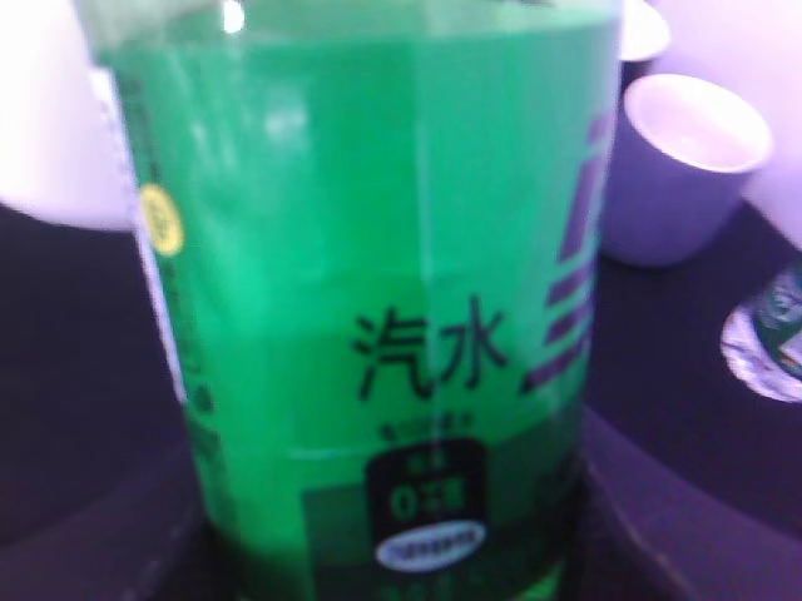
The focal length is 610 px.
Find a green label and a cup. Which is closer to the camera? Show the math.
Green label: pixel (371, 207), depth: about 5.5 cm
Cup: pixel (692, 140), depth: about 33.9 cm
Depths: 5.5 < 33.9
Closer: green label
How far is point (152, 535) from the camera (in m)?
0.07
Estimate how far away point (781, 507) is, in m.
0.29
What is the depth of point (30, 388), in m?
0.27
